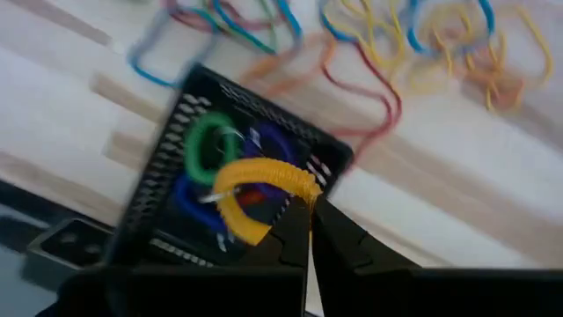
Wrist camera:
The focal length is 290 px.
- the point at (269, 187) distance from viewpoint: 23 cm
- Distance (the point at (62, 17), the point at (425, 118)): 28 cm
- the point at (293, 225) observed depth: 8 cm
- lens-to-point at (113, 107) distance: 22 cm
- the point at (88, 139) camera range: 22 cm
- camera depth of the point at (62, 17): 20 cm
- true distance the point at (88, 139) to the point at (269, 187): 15 cm
